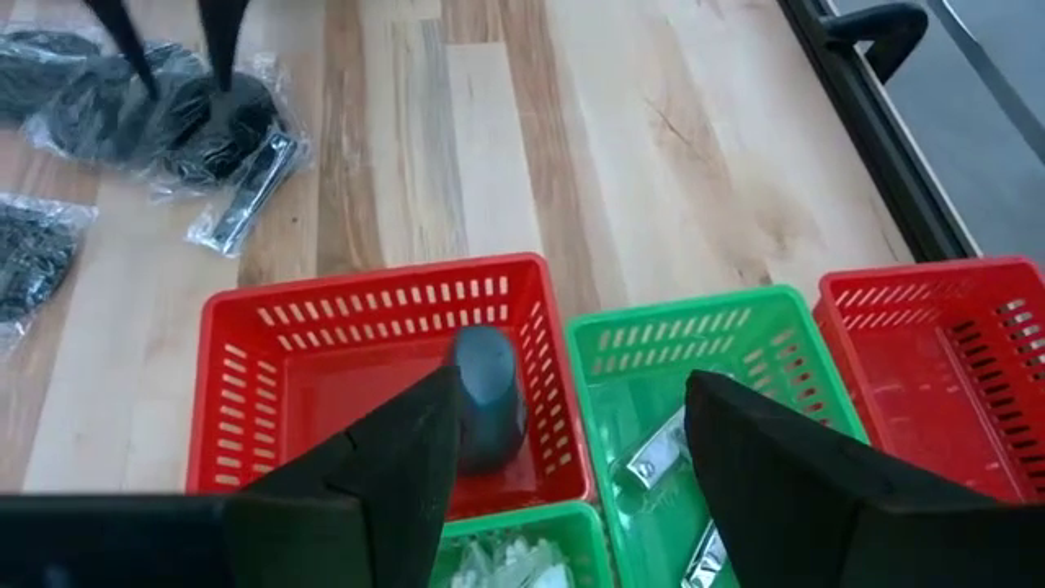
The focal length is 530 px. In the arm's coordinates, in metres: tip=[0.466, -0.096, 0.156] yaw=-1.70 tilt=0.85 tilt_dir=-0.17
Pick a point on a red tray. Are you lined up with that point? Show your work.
Red tray: pixel (311, 340)
Where the gripper would land if lowered vertically: (530, 494)
Offset right in the image ~ -0.112 m
Offset up in the image ~ 0.070 m
Image right, in the arm's axes = (cos(yaw), sin(yaw)) = (cos(-1.70), sin(-1.70)) = (-0.129, -0.992)
Image up, in the arm's axes = (-sin(yaw), cos(yaw)) = (0.992, -0.129)
Move = offset right * image right + offset up * image up = -0.112 * (-0.129, -0.992) + 0.070 * (0.992, -0.129) = (0.084, 0.102) m
New position = tip + move = (0.466, -0.096) + (0.084, 0.102) = (0.550, 0.006) m
Distance to move = sqrt(0.084**2 + 0.102**2) = 0.132 m
Lined up (within 0.02 m)? 0.132 >= 0.02, so no
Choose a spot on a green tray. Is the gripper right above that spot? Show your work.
Green tray: pixel (745, 335)
Where the gripper would land if lowered vertically: (530, 494)
Offset right in the image ~ 0.108 m
Offset up in the image ~ 0.074 m
Image right, in the arm's axes = (cos(yaw), sin(yaw)) = (cos(-1.70), sin(-1.70)) = (-0.129, -0.992)
Image up, in the arm's axes = (-sin(yaw), cos(yaw)) = (0.992, -0.129)
Move = offset right * image right + offset up * image up = 0.108 * (-0.129, -0.992) + 0.074 * (0.992, -0.129) = (0.059, -0.117) m
New position = tip + move = (0.466, -0.096) + (0.059, -0.117) = (0.525, -0.213) m
Distance to move = sqrt(0.059**2 + (-0.117)**2) = 0.131 m
Lined up (within 0.02 m)? 0.131 >= 0.02, so no
